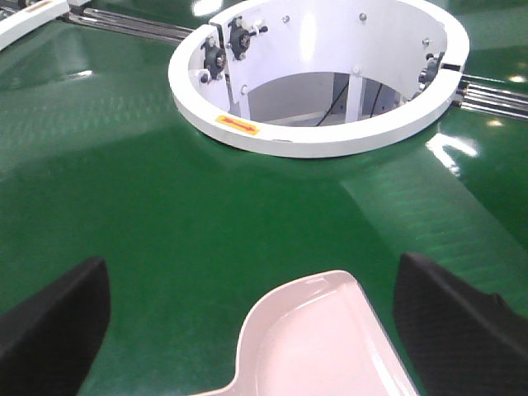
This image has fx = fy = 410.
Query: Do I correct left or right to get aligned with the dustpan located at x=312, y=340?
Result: Right.
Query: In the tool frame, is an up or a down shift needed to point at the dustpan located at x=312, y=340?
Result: Down.
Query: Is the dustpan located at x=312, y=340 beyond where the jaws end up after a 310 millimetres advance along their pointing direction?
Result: no
